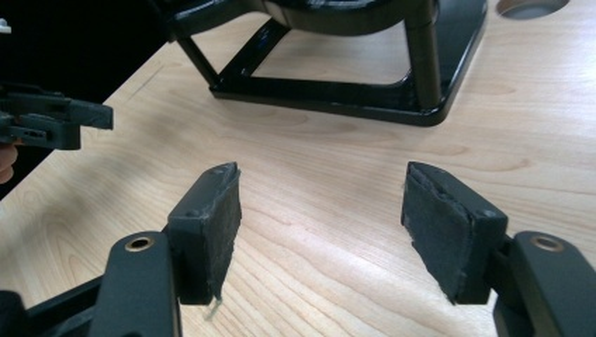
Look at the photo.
As far as I can tell, the surface at (66, 202) is 37.0 centimeters from the camera.
From the viewpoint of this photo, the surface at (78, 232) is 32.2 centimeters away.
From the camera's viewpoint, the closer of the surface at (353, 208) and the surface at (377, 73) is the surface at (353, 208).
The surface at (387, 77) has a depth from the camera of 26.8 centimeters.
Checking the surface at (550, 195) against the surface at (354, 172), the farther from the camera turns out to be the surface at (354, 172).
